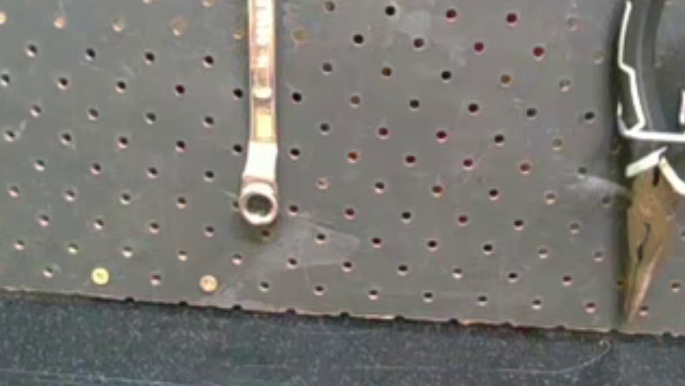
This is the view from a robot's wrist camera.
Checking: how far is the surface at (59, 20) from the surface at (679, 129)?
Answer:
~27.0cm
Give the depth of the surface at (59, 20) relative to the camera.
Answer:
~31.2cm
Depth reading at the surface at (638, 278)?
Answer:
~31.5cm
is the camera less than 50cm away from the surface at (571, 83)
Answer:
yes
